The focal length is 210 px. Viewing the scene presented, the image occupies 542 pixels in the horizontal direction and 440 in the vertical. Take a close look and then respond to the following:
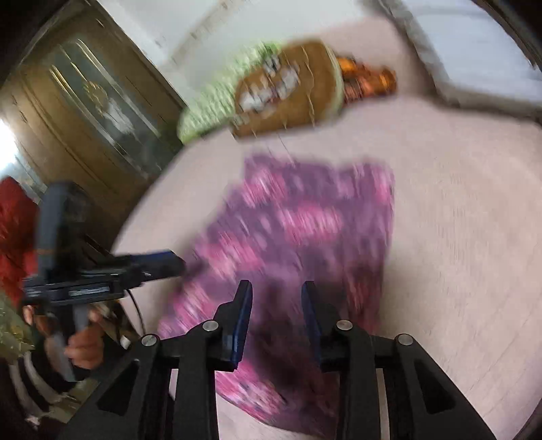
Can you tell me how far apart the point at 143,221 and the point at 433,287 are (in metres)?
0.724

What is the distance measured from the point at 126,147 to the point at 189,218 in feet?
3.293

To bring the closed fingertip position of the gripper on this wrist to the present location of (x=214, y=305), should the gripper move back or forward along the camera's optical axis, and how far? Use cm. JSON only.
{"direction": "forward", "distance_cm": 3.7}

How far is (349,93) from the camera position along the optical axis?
36.7cm

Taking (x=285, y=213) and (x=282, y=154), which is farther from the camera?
(x=282, y=154)

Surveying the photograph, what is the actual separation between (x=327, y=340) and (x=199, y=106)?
87.7 cm

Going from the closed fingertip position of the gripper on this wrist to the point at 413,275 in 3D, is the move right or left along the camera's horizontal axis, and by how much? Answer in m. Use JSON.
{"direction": "right", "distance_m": 0.116}

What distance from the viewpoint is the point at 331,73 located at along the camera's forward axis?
34.5 centimetres

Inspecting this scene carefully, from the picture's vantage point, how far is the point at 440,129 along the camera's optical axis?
0.208 metres

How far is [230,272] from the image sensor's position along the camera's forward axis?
0.583 feet

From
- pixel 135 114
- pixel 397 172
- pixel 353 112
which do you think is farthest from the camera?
pixel 135 114

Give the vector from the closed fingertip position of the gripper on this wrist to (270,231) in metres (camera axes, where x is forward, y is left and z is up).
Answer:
(0.057, 0.005, 0.037)

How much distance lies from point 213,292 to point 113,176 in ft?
4.008

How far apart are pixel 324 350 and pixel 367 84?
1.640ft

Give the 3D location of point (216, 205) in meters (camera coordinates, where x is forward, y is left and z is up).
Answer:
(0.377, 0.108, 0.049)

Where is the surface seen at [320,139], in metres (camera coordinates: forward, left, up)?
(0.332, -0.080, 0.159)

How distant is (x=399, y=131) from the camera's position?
9.80 inches

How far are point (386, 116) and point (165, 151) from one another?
4.173ft

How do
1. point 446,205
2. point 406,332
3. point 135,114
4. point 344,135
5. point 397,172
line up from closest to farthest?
point 406,332, point 446,205, point 397,172, point 344,135, point 135,114

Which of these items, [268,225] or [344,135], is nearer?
[268,225]

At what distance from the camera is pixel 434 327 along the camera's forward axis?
11.0cm

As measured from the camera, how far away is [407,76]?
297mm

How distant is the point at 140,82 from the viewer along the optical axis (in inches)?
32.79

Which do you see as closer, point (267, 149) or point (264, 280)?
point (264, 280)

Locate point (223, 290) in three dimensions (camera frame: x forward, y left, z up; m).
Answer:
(0.171, 0.044, -0.051)

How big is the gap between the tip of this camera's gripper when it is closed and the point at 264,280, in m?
0.031

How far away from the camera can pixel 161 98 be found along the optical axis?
38.71 inches
